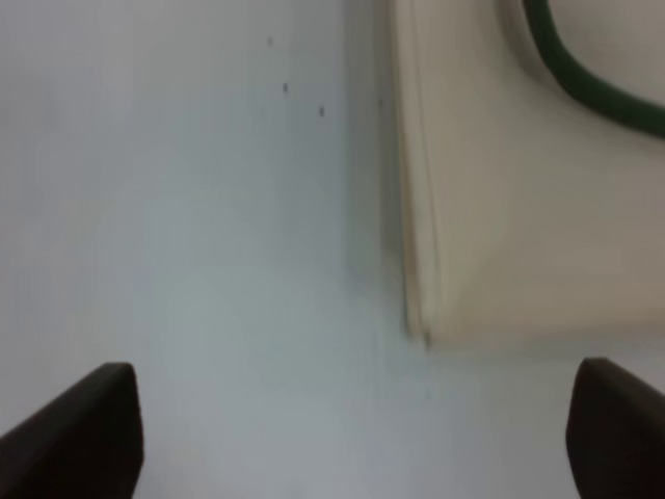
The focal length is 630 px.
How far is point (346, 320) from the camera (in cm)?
36.2
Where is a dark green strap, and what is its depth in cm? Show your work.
Position in the image: (624, 108)
Edge pixels: (528, 20), (653, 134)
Span in the image = √((653 - 528)² + (134 - 20)²) = 169 px
Physical span ≈ 9.2 cm
Distance = focal length × physical span / span in the image = 630 × 9.2 / 169 = 34.3 cm
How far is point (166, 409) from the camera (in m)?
0.362
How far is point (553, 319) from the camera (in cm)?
35.0
